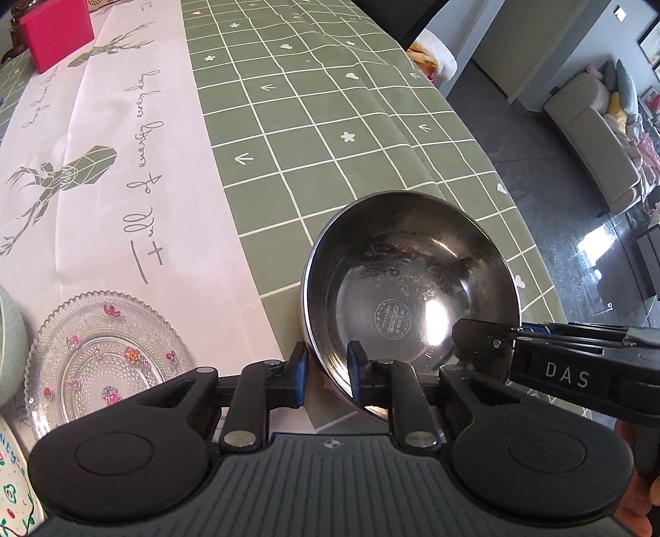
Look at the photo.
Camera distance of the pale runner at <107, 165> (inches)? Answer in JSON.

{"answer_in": 8.3}

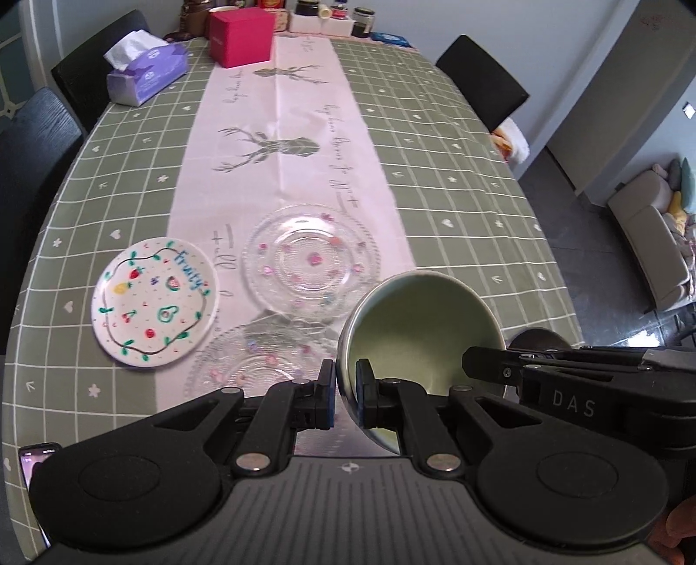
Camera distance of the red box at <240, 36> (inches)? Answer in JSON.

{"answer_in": 19.4}

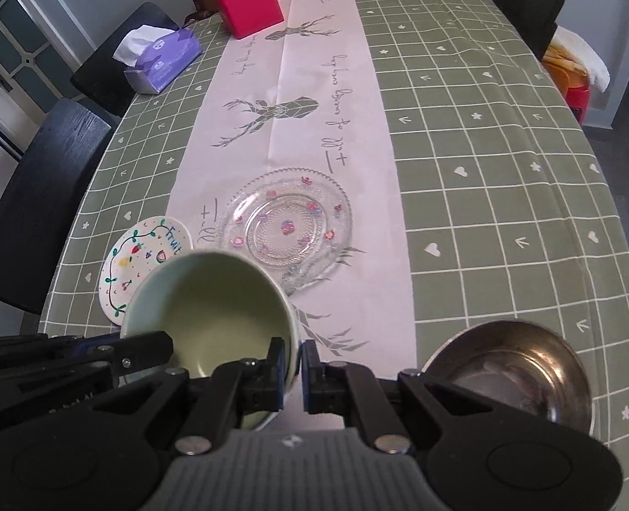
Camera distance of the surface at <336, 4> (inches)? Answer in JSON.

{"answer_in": 24.6}

